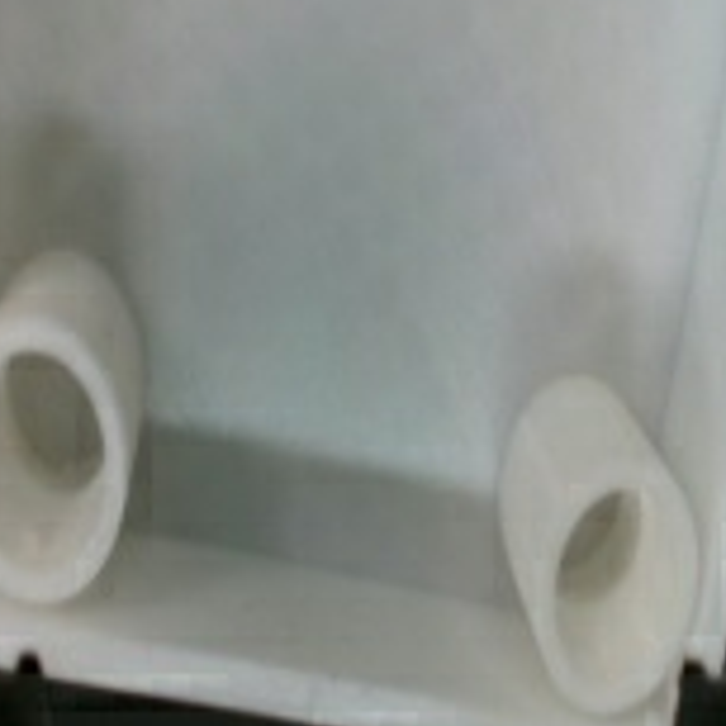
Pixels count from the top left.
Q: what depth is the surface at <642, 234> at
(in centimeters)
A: Depth: 17 cm.
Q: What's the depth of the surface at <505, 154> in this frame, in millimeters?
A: Roughly 159 mm from the viewpoint.
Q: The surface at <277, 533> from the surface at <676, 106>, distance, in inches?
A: About 4 in apart.
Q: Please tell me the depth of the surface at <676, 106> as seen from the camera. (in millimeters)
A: 161 mm from the camera.
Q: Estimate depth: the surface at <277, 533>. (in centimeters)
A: It's about 17 cm away.
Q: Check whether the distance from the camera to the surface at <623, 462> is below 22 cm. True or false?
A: True.
